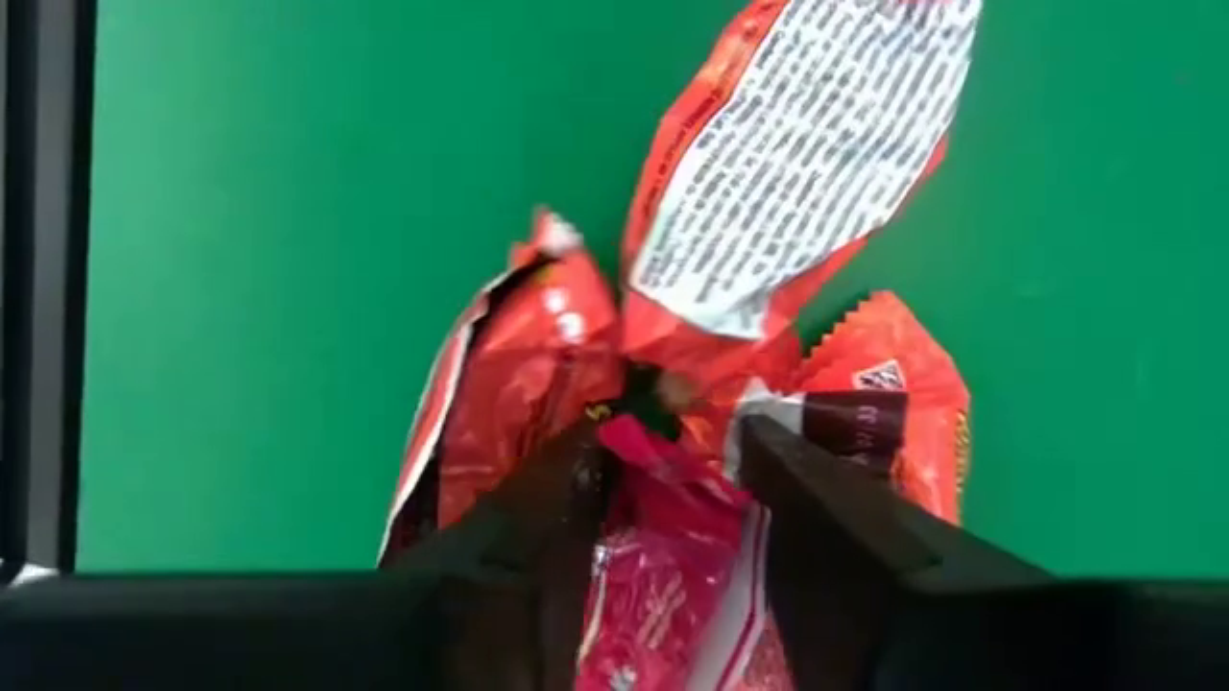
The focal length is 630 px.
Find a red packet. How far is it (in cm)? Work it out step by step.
Location: (799, 142)
Endpoints: (684, 94), (875, 227)
Size in the image = √((875 - 684)² + (227 - 94)²) = 233 px
True size ≈ 3.5 cm
Depth = focal length × true size / size in the image = 630 × 3.5 / 233 = 9.5 cm
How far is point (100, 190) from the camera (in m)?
0.119
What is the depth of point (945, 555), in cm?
6.1
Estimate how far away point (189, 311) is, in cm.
12.1
